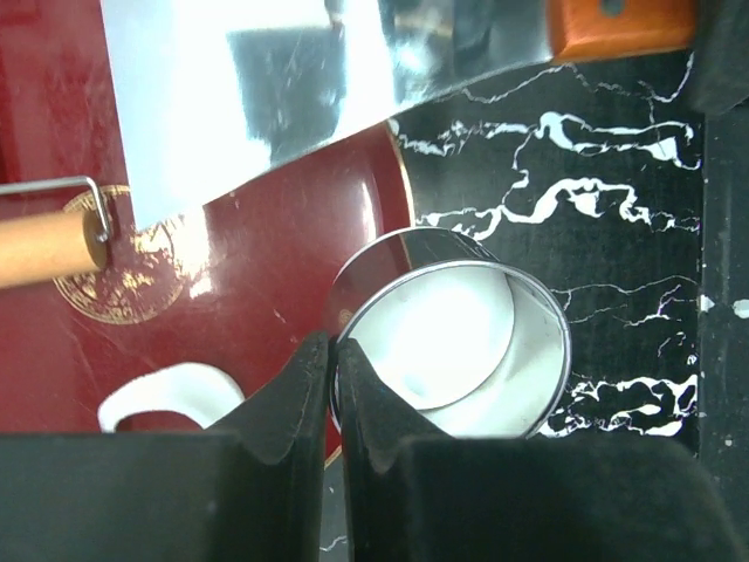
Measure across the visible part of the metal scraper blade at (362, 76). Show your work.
Real size ≈ 12.9 cm
Opposite edges: (119, 114), (549, 48)
Apparent size = √((549 − 119)² + (114 − 48)²) = 435 px
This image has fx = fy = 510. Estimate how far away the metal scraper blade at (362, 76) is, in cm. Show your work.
Distance = focal length × real size / apparent size = 510 × 12.9 / 435 = 15.1 cm
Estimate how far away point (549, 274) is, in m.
0.304
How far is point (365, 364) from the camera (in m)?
0.116
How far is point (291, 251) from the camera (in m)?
0.275
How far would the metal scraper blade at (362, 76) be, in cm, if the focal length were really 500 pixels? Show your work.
Distance = focal length × real size / apparent size = 500 × 12.9 / 435 = 14.8 cm
